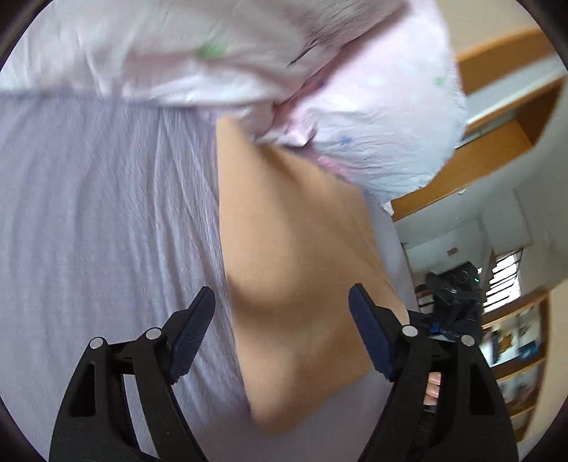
Input: What's the distance between point (212, 107) and point (461, 162), in centimetres?
Output: 192.0
Input: Could you estimate how far point (417, 119) is from the camera, in centimetres?
Output: 25.7
Input: distance camera point (212, 107)
[centimetres]
Output: 17.3
Input: From the camera, how far is point (285, 53), in centimetres?
Output: 14.5
Input: Which is farther from the spot the photo was taken from, point (427, 98) or point (461, 162)?
Output: point (461, 162)
Input: what depth is point (424, 200) at
[centimetres]
Output: 157.1
Input: i need the depth for point (410, 101)
[centimetres]
Output: 23.5
